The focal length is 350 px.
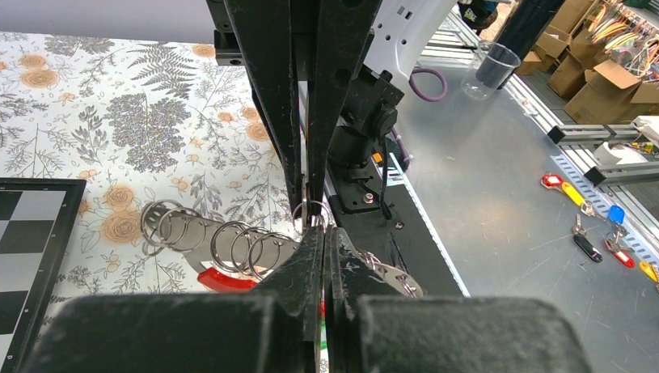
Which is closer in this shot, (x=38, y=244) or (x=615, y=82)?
(x=38, y=244)

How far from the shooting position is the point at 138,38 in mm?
600

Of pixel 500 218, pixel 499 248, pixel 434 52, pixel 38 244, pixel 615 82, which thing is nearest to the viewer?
pixel 38 244

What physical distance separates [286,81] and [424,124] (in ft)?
1.713

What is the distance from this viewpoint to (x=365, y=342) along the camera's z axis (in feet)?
0.103

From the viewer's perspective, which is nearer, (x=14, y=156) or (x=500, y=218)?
(x=14, y=156)

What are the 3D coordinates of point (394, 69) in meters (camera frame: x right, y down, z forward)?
(0.071, -0.128, 0.381)

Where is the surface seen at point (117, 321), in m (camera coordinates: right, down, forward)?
(-0.019, 0.012, 0.032)

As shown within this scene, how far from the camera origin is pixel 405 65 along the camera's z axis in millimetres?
381

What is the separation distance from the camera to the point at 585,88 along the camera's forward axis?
2.463m

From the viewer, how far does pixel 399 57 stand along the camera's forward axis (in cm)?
37.7

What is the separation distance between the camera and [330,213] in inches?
17.69

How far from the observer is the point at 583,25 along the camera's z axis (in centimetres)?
285.5

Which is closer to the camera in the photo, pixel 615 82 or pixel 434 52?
pixel 434 52

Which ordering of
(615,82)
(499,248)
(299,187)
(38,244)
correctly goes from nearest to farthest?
(299,187) → (38,244) → (499,248) → (615,82)

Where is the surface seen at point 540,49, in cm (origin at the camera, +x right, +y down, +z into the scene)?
(183.6, -118.9, 298.7)

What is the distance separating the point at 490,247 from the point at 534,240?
0.276 feet

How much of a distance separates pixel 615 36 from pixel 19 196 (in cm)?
357.6

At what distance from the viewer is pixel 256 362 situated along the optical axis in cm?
3.1

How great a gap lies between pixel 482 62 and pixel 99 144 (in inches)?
26.64

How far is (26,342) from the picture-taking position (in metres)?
0.271

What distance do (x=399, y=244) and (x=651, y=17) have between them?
404.1cm

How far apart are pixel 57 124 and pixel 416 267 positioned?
0.480 metres
